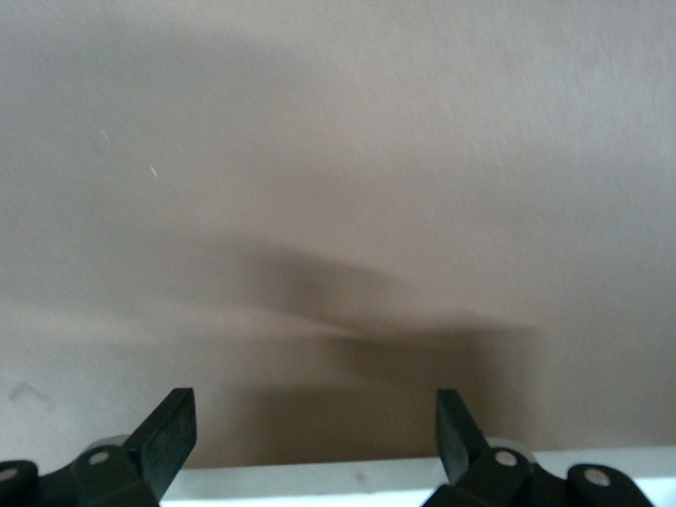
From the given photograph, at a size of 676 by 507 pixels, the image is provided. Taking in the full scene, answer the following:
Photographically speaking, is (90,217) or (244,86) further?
(90,217)

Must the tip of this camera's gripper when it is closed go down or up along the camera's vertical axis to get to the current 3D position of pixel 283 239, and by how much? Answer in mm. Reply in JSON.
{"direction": "up", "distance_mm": 71}

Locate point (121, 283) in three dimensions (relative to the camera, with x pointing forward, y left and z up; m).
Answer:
(0.210, 0.113, -0.013)

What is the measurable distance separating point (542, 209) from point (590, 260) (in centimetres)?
3.8

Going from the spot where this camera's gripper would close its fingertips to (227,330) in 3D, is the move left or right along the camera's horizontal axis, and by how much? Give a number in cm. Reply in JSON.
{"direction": "left", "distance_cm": 5.1}

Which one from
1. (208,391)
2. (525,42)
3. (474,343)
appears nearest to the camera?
(525,42)

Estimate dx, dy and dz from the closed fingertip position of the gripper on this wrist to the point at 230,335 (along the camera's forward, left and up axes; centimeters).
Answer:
(5.7, 4.9, 2.0)

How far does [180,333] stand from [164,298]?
0.022m

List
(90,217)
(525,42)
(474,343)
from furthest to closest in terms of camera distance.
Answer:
(474,343) > (90,217) > (525,42)

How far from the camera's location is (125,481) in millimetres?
96

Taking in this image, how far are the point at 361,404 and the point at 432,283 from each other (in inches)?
3.43

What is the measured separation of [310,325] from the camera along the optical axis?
0.712ft

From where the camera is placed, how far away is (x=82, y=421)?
0.252 metres

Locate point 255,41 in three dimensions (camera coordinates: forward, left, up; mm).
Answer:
(162, 34, 86)

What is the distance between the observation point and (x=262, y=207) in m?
0.190

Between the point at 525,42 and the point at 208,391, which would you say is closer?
the point at 525,42

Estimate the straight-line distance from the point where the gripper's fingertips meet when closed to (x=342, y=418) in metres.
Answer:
0.087

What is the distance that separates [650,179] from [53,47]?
0.258 meters

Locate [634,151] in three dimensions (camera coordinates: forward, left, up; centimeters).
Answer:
(17.3, -12.5, 4.5)

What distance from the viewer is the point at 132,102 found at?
0.173m

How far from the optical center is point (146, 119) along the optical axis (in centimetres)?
17.6

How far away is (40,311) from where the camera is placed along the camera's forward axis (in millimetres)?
219

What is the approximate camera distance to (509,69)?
162 millimetres

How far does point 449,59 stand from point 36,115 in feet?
0.581

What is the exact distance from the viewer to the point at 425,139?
0.175m

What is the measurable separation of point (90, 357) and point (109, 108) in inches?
5.54

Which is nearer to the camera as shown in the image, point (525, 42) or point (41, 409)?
point (525, 42)
